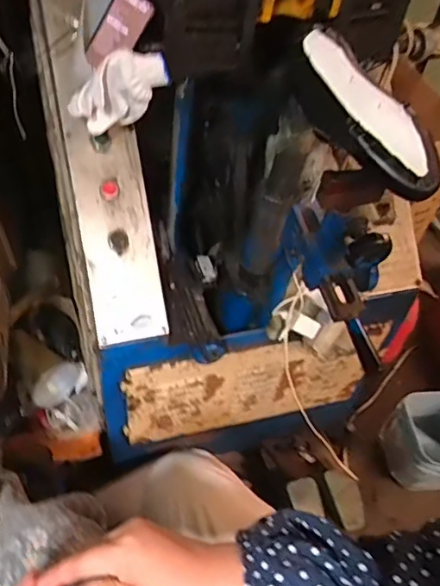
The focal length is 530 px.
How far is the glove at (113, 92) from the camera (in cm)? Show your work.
Opposite edges: (159, 52), (90, 135)
Actual span: about 15.8 cm
Apparent span = sqrt((159 - 90)^2 + (135 - 52)^2) = 108 px
Depth = focal length * actual span / apparent span = 530 * 15.8 / 108 = 77.5 cm
